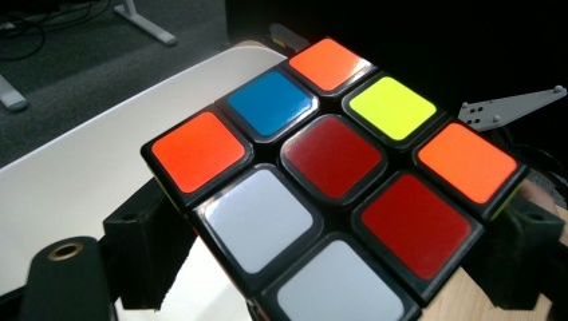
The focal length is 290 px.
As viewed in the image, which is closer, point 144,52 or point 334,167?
point 334,167

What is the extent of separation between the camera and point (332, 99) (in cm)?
6.0

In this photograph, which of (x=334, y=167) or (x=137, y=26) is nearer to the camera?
(x=334, y=167)

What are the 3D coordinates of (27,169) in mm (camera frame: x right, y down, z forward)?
(-164, 5, 184)

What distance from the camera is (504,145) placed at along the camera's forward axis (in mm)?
279

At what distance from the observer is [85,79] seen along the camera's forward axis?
1.337 m

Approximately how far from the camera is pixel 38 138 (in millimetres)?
1110

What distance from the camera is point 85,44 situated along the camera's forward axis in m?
1.500

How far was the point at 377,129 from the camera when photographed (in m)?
0.056

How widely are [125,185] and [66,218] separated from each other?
0.165 feet

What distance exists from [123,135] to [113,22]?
1832 mm

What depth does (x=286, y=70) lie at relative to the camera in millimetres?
64

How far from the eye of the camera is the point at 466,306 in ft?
0.989

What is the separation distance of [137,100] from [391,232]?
0.756 ft

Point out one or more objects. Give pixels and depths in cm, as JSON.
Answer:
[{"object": "scrambled puzzle cube", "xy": [335, 174], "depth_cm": 5.1}]

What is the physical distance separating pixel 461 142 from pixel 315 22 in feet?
4.072

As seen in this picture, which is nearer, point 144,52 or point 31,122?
point 31,122

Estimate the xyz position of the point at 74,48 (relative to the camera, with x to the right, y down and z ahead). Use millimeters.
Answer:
(-1070, -573, 1470)
